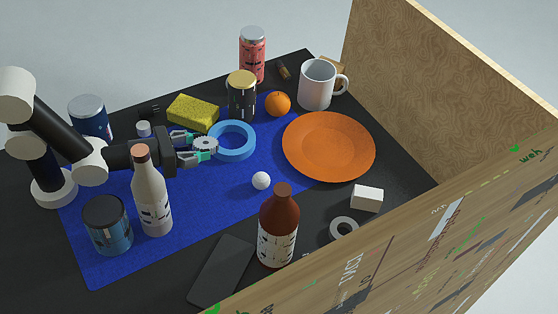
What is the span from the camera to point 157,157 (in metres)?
0.922

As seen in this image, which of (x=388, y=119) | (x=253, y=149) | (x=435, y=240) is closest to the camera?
(x=435, y=240)

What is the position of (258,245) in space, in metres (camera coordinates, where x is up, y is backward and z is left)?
(-0.165, -0.888, 0.039)

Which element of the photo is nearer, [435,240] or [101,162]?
[435,240]

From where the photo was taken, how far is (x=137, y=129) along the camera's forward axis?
42.91 inches

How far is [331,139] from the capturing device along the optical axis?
3.723 ft

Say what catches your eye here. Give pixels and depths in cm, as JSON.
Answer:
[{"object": "can", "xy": [241, 95], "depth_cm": 107.4}, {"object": "bottle", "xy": [277, 228], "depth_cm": 79.6}, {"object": "ball", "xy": [261, 180], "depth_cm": 100.4}]

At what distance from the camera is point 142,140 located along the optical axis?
926mm

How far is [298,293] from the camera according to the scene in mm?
363

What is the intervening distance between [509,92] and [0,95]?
3.136ft

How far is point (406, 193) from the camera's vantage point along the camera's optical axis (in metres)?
1.055

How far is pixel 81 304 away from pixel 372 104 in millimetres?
969

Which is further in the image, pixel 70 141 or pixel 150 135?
pixel 150 135

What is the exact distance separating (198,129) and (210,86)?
0.168 meters

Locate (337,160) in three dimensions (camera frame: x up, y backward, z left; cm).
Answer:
(-0.8, -109.6, -13.4)

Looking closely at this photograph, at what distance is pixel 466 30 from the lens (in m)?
2.564

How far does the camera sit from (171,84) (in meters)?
2.140

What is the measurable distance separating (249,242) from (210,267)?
9.0 centimetres
